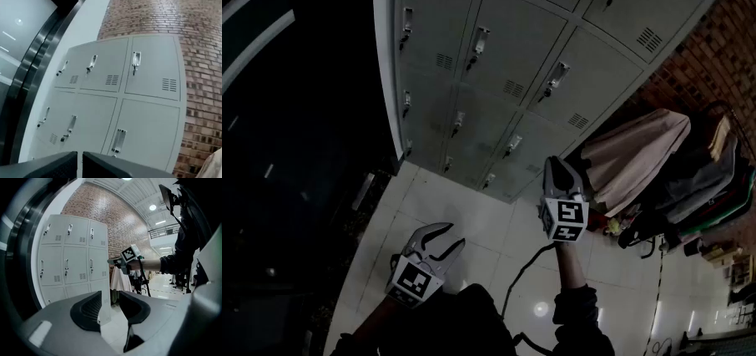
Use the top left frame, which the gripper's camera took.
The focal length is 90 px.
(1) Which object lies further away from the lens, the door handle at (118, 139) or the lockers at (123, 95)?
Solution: The lockers.
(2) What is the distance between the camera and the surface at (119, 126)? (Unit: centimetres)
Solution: Approximately 41.9 centimetres.
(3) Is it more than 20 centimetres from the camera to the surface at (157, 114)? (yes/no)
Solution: Yes.
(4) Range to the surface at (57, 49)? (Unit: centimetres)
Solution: Approximately 77.9 centimetres.
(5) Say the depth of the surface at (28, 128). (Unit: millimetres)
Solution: Approximately 497 millimetres.
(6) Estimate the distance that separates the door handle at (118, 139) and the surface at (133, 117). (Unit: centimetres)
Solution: Approximately 12.0 centimetres.
